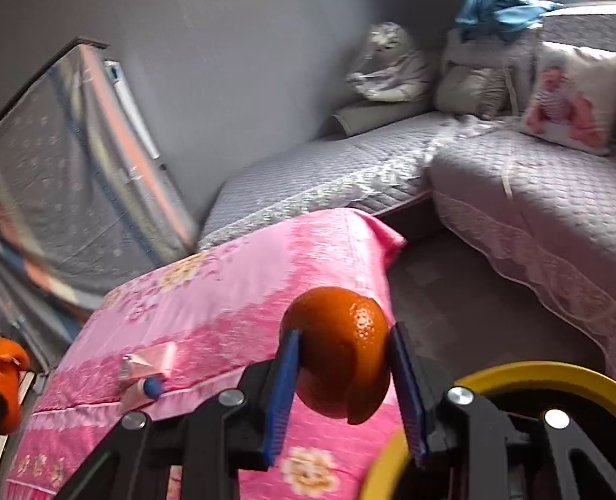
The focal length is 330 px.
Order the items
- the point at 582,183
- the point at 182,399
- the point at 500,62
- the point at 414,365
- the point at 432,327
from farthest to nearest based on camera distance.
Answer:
the point at 500,62 > the point at 432,327 > the point at 582,183 > the point at 182,399 > the point at 414,365

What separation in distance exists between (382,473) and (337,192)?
3.361 feet

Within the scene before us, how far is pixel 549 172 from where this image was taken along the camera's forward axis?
2.209 feet

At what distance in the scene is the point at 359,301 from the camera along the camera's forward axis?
0.121 meters

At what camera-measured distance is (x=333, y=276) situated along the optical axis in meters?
0.477

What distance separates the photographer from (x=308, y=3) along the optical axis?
1.626 meters

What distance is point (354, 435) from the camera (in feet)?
0.890

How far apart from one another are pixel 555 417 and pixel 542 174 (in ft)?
2.781

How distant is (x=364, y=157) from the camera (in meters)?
1.319

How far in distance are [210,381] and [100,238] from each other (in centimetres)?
159.7

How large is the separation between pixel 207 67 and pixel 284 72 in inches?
18.90

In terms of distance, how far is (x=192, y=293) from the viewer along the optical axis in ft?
1.950

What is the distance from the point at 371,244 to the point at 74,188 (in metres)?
1.635

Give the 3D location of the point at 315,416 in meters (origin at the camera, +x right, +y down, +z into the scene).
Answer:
(0.004, 0.157, 0.283)

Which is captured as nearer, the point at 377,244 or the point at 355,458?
the point at 355,458

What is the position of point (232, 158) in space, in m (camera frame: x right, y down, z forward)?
(-0.489, -0.580, 2.020)

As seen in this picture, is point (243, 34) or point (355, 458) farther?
point (243, 34)

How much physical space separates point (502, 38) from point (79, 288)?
2.682 m

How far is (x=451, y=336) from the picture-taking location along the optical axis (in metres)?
0.932

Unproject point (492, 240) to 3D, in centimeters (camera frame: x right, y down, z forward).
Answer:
(51.7, -2.9, 82.3)

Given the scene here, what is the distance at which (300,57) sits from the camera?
5.874 ft

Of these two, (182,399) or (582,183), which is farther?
(582,183)

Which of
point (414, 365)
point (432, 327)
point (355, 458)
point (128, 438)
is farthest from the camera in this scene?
point (432, 327)
